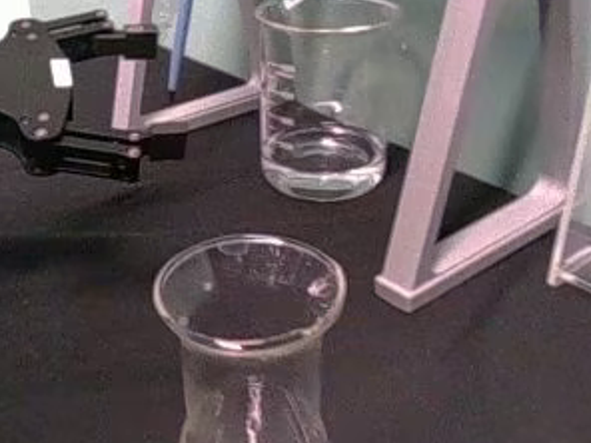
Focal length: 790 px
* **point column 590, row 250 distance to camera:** 45.2 centimeters
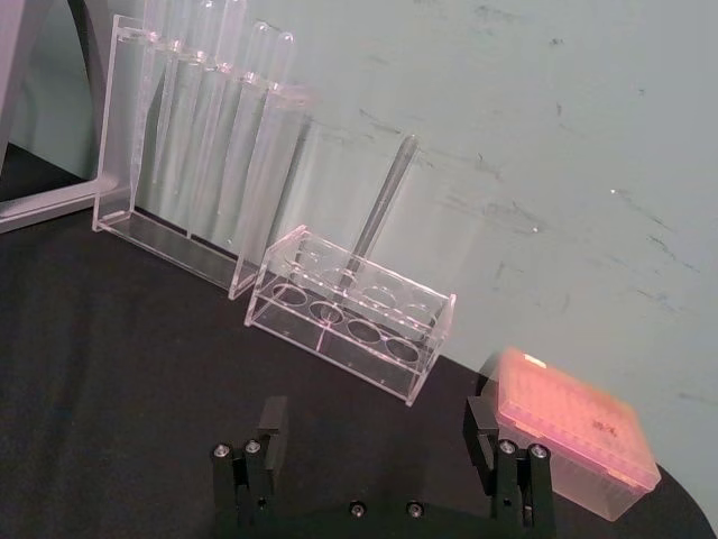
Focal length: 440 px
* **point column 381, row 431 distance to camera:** 31.9 centimeters
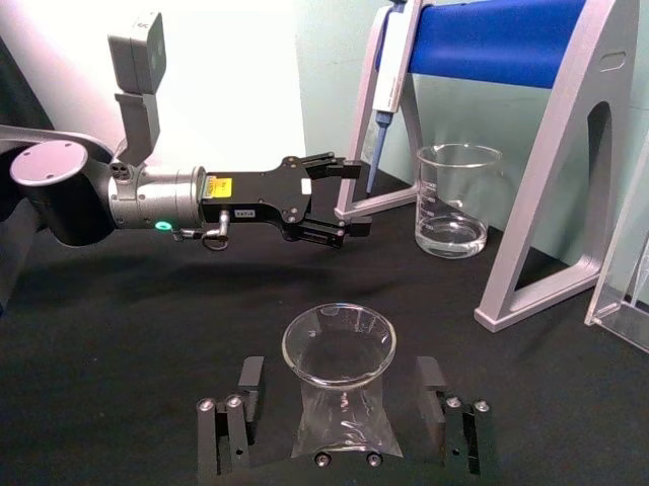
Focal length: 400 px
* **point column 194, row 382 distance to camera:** 32.8 centimeters
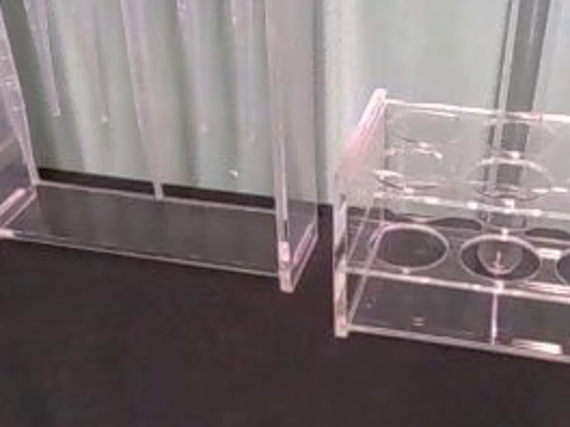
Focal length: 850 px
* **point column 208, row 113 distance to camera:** 40.9 centimeters
